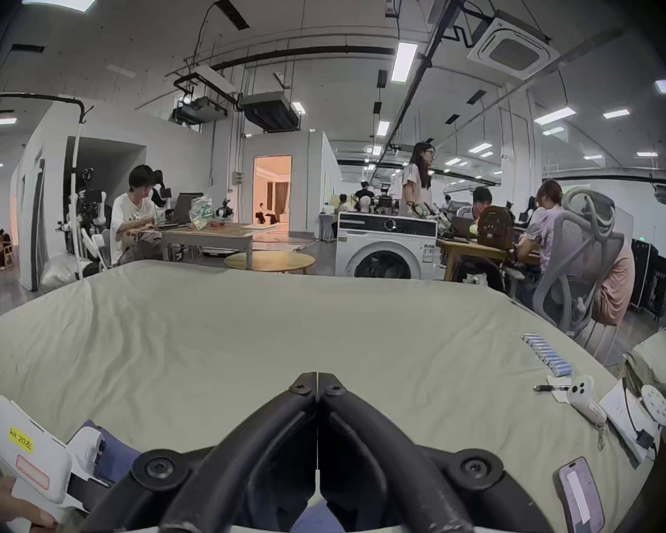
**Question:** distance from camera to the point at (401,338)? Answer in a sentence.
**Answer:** The distance from the camera to the point at (401,338) comes out to 0.51 m.

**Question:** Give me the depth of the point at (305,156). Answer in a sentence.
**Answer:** Relative to the camera, the point at (305,156) sits at a depth of 5.69 m.

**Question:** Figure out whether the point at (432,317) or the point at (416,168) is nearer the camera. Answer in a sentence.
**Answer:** In the depth comparison of the point at (416,168) and the point at (432,317), the closer one is the point at (432,317).

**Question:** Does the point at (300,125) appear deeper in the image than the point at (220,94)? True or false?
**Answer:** True

